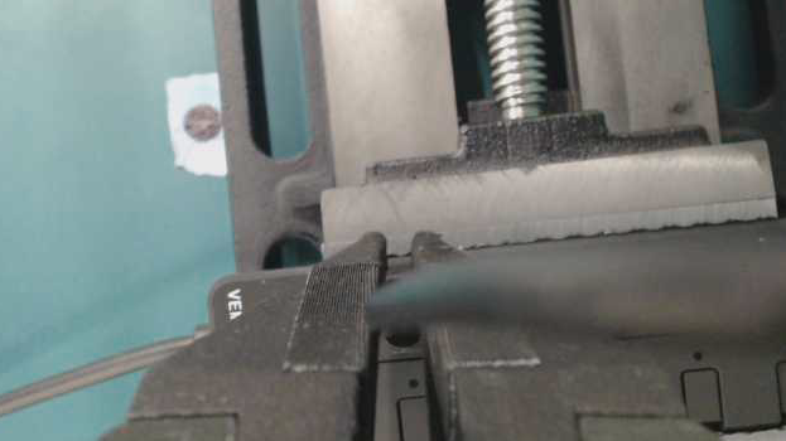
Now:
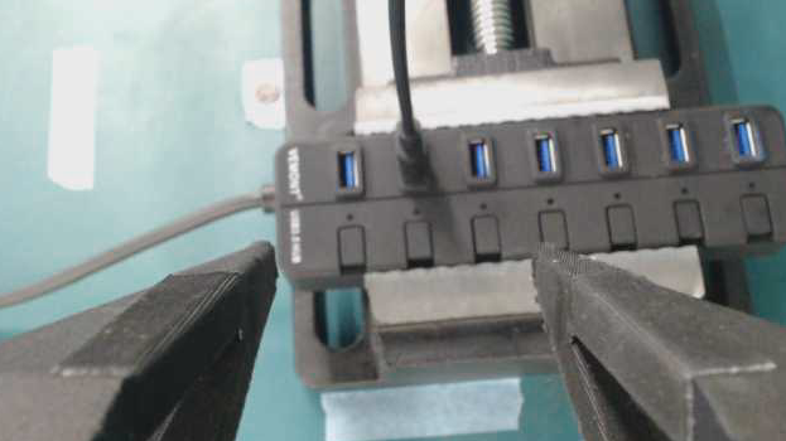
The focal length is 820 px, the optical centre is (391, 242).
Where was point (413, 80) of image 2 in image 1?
[404, 168]
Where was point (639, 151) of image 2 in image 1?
[731, 286]
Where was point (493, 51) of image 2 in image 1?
[520, 112]
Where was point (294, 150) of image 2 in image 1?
[236, 291]
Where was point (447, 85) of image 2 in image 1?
[454, 183]
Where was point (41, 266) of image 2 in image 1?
out of view
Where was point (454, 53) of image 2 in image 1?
[458, 70]
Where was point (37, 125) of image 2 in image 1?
out of view
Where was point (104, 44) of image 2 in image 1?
out of view
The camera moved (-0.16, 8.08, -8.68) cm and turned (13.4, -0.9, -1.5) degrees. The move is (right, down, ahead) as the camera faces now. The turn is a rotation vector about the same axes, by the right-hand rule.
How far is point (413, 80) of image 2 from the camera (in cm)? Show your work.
Same point in image 1: (404, 168)
Lens distortion: small
Corrected for the turn = (404, 168) rotated by (-13.4, 0.9, 1.5) degrees = (416, 361)
Shift in y = 361 − 80 = 281 px
Pixels from centre = 361 − 242 = 119 px
Depth = (focal length × move down − pixels from centre × move ahead) ÷ shift = (820 × 8.08 − 119 × (-8.68)) ÷ 281 = (6625.6 − (-1032.92)) ÷ 281 = 7658.52 ÷ 281 = 27.3 cm
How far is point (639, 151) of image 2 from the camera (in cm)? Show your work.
Same point in image 1: (731, 286)
Lens distortion: small
Corrected for the turn = (731, 286) rotated by (-13.4, 0.9, 1.5) degrees = (757, 495)
Shift in y = 495 − 151 = 344 px
Pixels from centre = 495 − 242 = 253 px
Depth = (focal length × move down − pixels from centre × move ahead) ÷ shift = (820 × 8.08 − 253 × (-8.68)) ÷ 344 = (6625.6 − (-2196.04)) ÷ 344 = 8821.64 ÷ 344 = 25.6 cm
